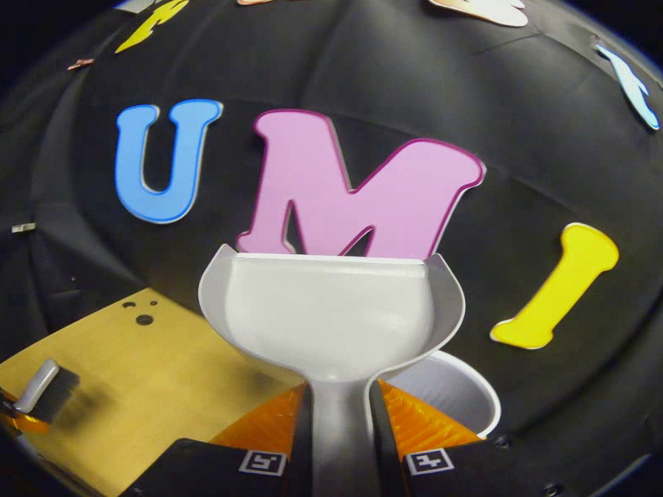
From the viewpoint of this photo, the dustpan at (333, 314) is 20 cm away.
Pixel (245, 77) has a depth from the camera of 35 cm.
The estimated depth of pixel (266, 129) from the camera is 36 cm.
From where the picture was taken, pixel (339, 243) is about 40 cm away.
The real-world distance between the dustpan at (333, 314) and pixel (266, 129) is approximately 33 cm.
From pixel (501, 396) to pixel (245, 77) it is 89 cm.
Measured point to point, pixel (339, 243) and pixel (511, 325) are 34 cm apart.
